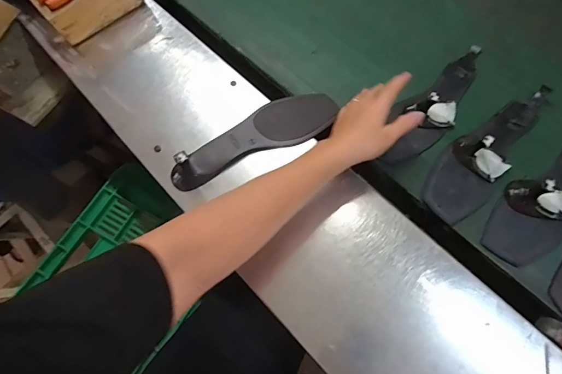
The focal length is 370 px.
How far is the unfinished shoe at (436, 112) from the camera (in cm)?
55.0
